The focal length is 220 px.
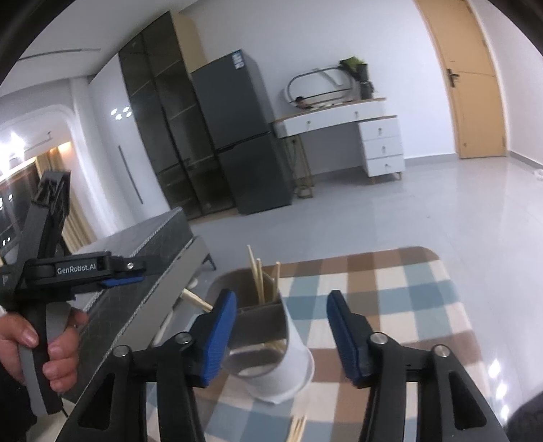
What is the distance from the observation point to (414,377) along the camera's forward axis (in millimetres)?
58

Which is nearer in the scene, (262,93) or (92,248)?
(92,248)

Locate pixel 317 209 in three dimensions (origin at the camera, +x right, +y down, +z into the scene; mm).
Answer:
(349, -90, 1672)

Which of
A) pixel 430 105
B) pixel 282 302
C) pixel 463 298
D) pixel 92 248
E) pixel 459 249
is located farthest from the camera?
pixel 430 105

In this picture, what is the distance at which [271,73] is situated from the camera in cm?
185.2

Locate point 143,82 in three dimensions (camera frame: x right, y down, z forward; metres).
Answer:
(-1.309, -1.429, 1.657)

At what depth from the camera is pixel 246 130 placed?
1662 mm

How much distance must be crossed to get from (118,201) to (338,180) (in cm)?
258.1

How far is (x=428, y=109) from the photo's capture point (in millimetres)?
1649

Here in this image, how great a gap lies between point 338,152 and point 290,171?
54.5 centimetres

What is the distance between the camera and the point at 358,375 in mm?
61

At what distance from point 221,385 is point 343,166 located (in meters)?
2.232

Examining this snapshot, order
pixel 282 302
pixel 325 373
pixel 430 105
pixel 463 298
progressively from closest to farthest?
1. pixel 282 302
2. pixel 325 373
3. pixel 463 298
4. pixel 430 105

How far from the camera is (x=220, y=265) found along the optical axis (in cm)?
138.1

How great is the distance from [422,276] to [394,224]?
2.962 ft

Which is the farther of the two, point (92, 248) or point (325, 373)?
point (92, 248)

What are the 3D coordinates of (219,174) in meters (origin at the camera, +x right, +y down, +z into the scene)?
(-0.482, -0.431, 1.999)

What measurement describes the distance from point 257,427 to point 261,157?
1736 millimetres

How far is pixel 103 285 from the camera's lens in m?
0.202

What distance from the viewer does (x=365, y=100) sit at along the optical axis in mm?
1439

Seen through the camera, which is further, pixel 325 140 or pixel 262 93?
pixel 325 140

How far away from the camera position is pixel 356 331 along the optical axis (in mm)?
81

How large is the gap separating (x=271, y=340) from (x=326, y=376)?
112mm
